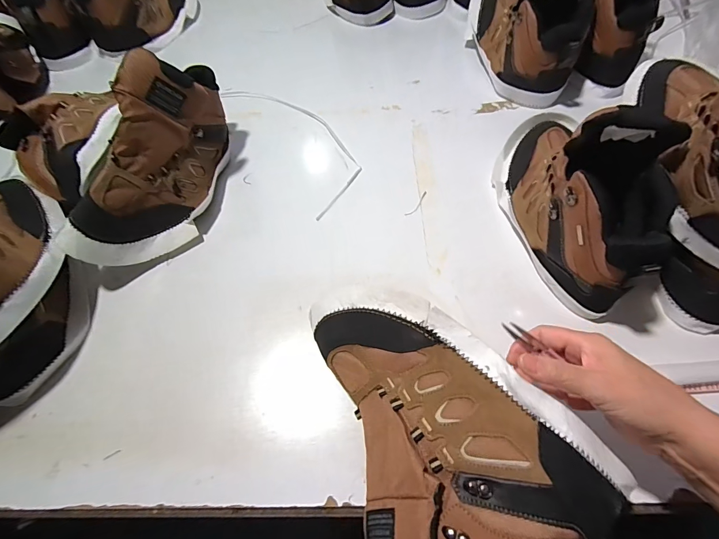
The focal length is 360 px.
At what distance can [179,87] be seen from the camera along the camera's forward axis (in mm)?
436

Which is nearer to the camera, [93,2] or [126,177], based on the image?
[126,177]

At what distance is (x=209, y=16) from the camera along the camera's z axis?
2.723 feet

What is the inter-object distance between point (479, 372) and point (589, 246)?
0.176 m

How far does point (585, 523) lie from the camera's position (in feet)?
0.804

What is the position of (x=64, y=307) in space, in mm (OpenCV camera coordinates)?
(-345, 44, 419)

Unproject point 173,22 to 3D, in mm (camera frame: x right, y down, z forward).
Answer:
(-409, -543, 784)

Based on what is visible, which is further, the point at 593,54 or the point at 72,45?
the point at 72,45

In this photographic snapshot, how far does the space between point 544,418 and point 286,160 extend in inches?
19.06

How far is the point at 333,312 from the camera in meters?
0.364

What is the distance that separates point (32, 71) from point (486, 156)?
0.846 m

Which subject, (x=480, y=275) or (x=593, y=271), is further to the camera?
(x=480, y=275)

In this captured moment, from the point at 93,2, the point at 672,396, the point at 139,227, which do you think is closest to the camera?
the point at 672,396

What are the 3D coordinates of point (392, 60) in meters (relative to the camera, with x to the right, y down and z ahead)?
(0.064, -0.408, 0.699)

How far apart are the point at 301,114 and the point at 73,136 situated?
0.323m

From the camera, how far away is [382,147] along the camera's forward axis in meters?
0.568

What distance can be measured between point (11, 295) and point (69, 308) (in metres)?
0.091

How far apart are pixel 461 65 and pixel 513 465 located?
68.9cm

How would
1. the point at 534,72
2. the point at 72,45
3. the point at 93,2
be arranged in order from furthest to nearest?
the point at 72,45
the point at 93,2
the point at 534,72

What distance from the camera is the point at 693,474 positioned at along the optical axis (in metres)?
0.243

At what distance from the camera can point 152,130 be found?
42.8 centimetres

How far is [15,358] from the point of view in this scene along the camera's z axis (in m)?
0.360

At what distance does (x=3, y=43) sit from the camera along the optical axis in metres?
0.636
